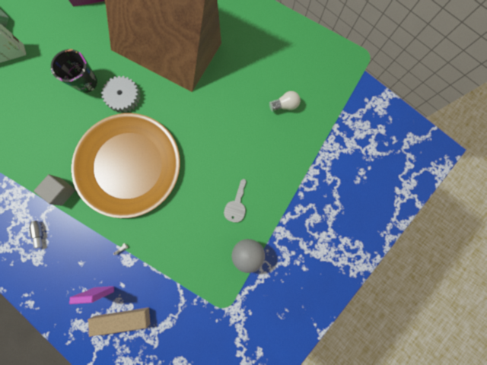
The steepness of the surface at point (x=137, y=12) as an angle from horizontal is 61°.
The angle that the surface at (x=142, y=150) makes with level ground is 0°.
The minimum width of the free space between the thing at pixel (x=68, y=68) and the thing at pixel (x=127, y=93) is 1.6 centimeters.
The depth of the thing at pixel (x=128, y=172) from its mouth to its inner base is 0.8 centimeters.
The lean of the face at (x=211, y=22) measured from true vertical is 0°.
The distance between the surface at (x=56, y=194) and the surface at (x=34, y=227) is 5.6 centimeters.
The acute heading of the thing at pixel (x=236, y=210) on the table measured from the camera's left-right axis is 74°.
